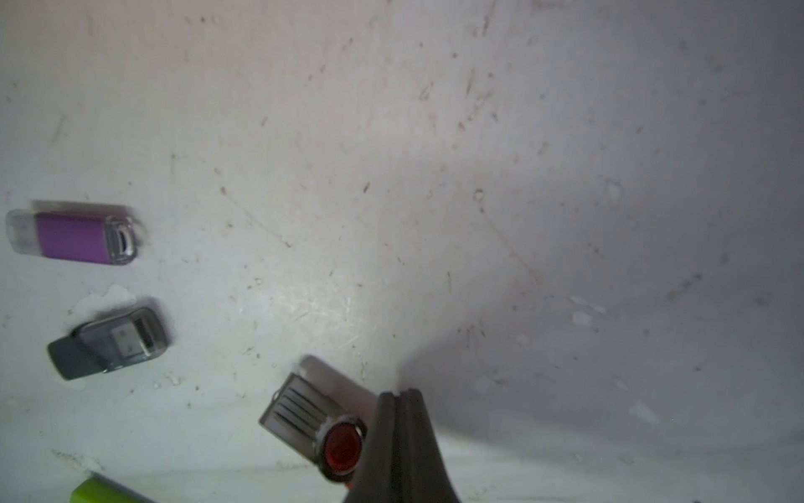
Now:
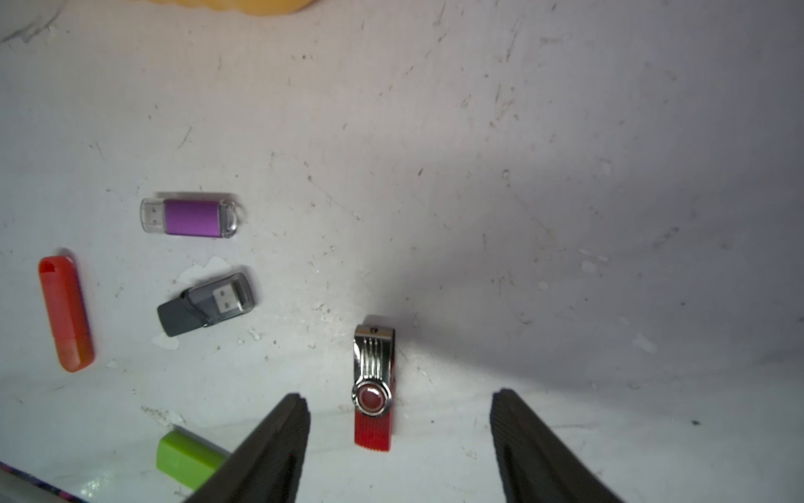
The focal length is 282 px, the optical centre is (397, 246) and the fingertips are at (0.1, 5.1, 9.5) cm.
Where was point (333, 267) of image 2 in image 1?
[260, 304]
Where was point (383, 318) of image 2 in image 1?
[325, 368]
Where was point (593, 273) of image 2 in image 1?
[587, 327]
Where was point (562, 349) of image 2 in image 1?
[542, 414]
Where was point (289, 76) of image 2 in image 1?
[186, 48]
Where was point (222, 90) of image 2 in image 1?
[99, 64]
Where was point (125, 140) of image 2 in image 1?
out of view
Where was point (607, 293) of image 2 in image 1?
[603, 352]
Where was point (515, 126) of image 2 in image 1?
[493, 129]
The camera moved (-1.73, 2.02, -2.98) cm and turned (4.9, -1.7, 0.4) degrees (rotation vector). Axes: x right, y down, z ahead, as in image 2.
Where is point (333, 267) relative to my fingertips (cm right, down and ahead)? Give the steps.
In image 1: (260, 304)
Lens distortion: small
Without the rotation = (260, 304) rotated by (-4.9, 1.7, -0.4) degrees = (268, 330)
Disparity in x = 268 - 333 = -65 px
Pixels from centre = 268 - 397 = -129 px
Depth = (focal length · move right - pixels from centre · move ahead) / disparity = (282 · (-1.73) - (-129) · (-2.98)) / (-65) = (-487.86 - 384.42) / (-65) = -872.28 / (-65) = 13.4 cm
Right of the camera = (x - centre x) · depth / focal length = (333 - 397) · 13.4 / 282 = -3.0 cm
Down from the camera = (y - centre y) · depth / focal length = (267 - 246) · 13.4 / 282 = 1.0 cm
Offset = (right, down, depth) - fingertips = (-3.0, 1.0, 13.4) - (0.1, 5.1, 9.5) = (-3.1, -4.1, 3.9) cm
Would closing now pinch that exact spot? no
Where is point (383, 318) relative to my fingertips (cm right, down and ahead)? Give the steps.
In image 1: (325, 368)
Lens distortion: small
Without the rotation = (325, 368) rotated by (-4.9, 1.7, -0.4) degrees = (332, 397)
Disparity in y = 397 - 318 = 79 px
Pixels from centre = 397 - 246 = 151 px
Depth = (focal length · move down - pixels from centre · move ahead) / disparity = (282 · 2.02 - 151 · (-2.98)) / 79 = (569.64 - (-449.98)) / 79 = 1019.62 / 79 = 12.9 cm
Right of the camera ≈ -0.6 cm
Down from the camera ≈ 3.0 cm
Offset = (right, down, depth) - fingertips = (-0.6, 3.0, 12.9) - (0.1, 5.1, 9.5) = (-0.7, -2.1, 3.4) cm
Would closing now pinch that exact spot? no
